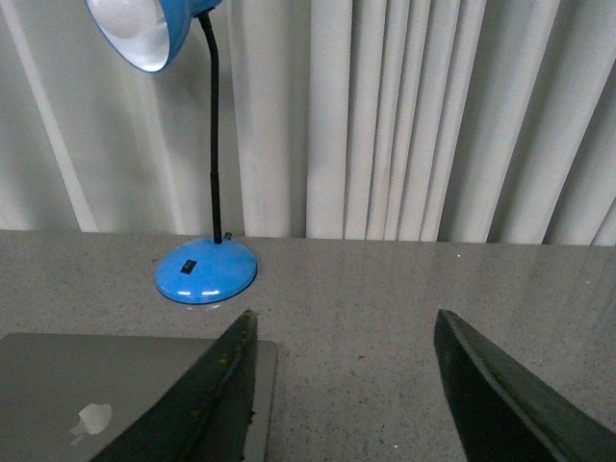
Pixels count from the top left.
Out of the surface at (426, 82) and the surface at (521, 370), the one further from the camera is the surface at (426, 82).
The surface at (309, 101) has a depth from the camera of 53.3 cm.
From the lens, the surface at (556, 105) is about 51.0 cm away.
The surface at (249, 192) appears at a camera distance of 59.5 cm.
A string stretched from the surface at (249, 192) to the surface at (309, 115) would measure 14.7 cm.
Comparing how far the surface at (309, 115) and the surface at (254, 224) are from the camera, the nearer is the surface at (309, 115).
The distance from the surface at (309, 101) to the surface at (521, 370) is 50.6 cm.
